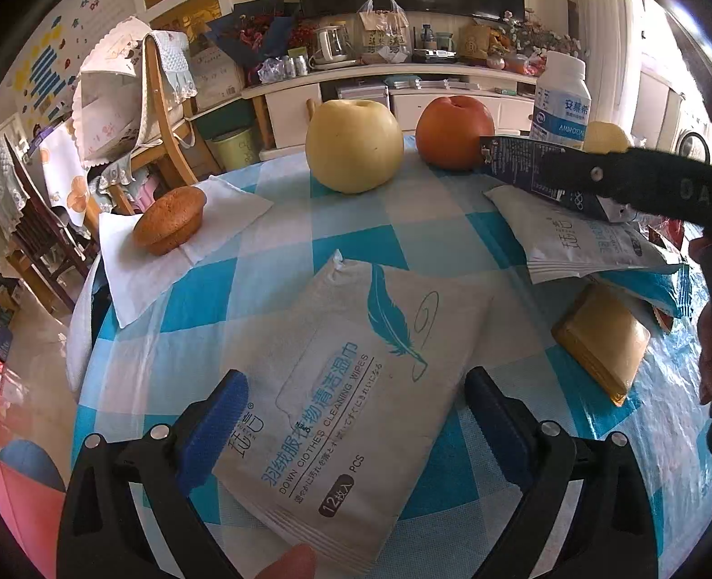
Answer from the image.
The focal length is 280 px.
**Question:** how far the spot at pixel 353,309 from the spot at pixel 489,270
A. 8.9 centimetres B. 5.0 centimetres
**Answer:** A

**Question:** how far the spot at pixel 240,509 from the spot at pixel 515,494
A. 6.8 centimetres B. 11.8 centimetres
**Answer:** B

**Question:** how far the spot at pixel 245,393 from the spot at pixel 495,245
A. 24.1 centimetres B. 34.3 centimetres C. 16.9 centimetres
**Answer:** C

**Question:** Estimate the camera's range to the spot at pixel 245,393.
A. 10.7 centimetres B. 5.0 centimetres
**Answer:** A

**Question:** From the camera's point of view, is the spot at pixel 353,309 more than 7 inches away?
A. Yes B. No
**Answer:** B

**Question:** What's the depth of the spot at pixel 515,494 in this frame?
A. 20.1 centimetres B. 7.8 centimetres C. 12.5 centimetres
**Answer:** B

